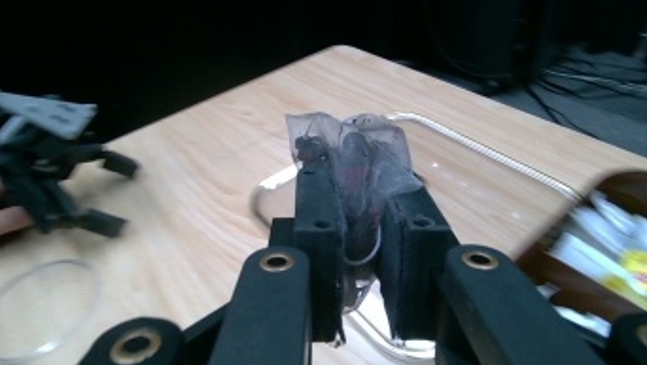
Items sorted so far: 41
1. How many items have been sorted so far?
41 items
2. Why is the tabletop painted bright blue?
The tabletop isn't blue; it's a light wood color.
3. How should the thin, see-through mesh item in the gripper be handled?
Hold it gently and avoid pulling hard, since thin mesh can tear or snag.
4. What's the z-distance of the spot at pixel (171, 103) from the camera (cm)? Number only.
105.3
5. Depth to the spot at pixel (76, 186), please. Measure in cm. Number only.
48.3
6. Would you say the spot at pixel (267, 271) or the spot at pixel (231, 69) is farther from the camera?
spot at pixel (231, 69)
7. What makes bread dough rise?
Yeast, which gives off gas.
8. Which is closer to where the photo was taken from, the spot at pixel (333, 250) or the point located at (352, 157)?
spot at pixel (333, 250)
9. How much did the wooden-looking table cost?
Can't tell from the photo.
